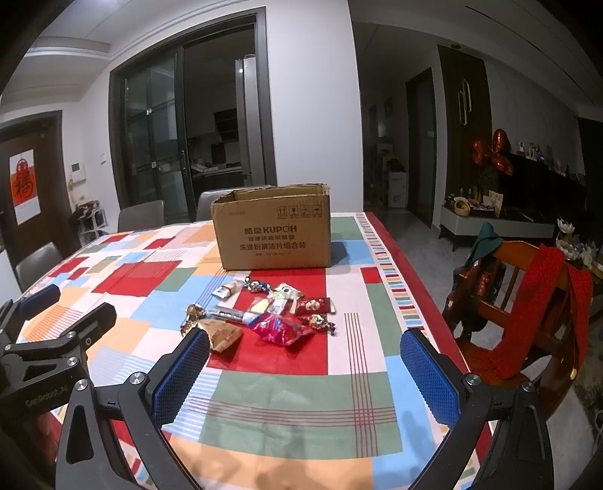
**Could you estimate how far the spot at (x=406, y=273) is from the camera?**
~43.8 cm

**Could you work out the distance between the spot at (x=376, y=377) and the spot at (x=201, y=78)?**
~415.6 cm

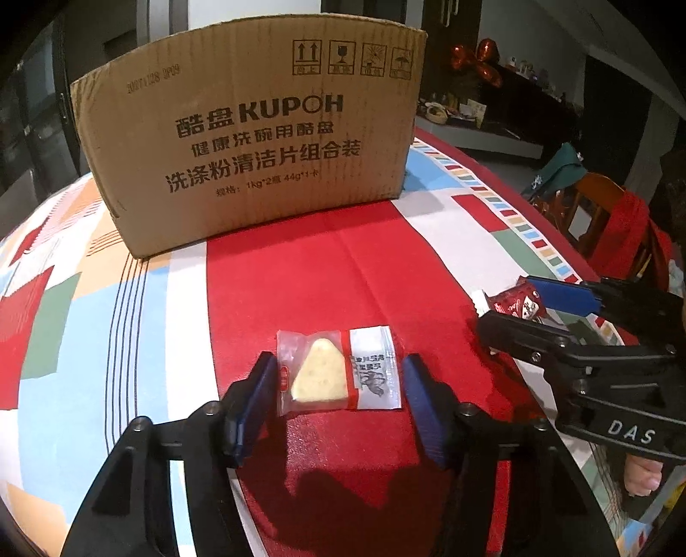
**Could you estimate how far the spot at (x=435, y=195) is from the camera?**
~24.0 cm

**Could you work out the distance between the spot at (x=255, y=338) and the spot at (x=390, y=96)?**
~17.8 cm

